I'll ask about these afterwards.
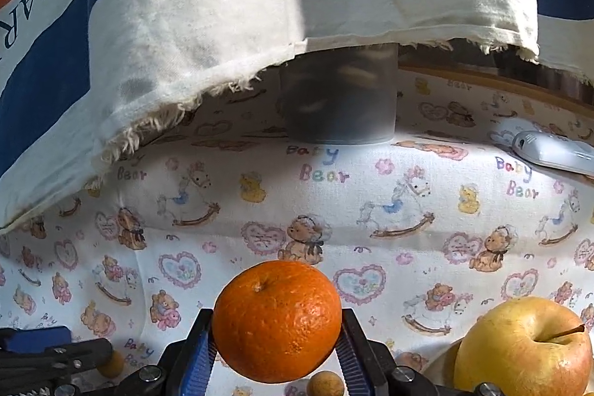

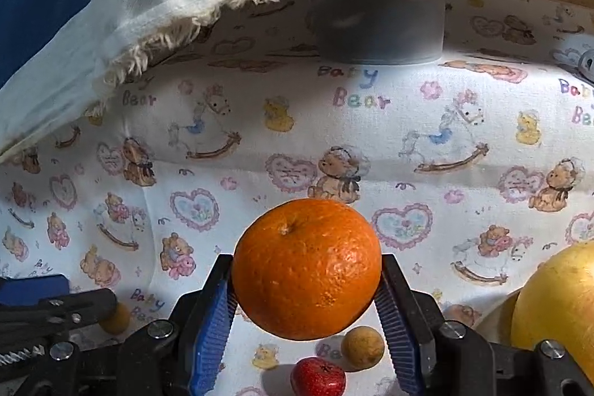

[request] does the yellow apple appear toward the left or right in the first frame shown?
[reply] right
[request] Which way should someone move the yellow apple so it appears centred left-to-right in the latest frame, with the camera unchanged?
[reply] left
